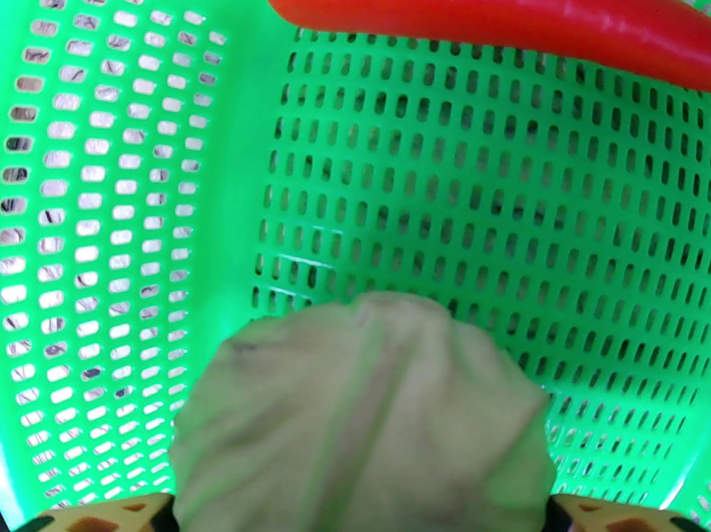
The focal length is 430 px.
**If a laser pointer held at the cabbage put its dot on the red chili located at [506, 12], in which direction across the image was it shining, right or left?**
right

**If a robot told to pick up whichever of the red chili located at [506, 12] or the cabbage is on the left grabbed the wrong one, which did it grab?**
the red chili

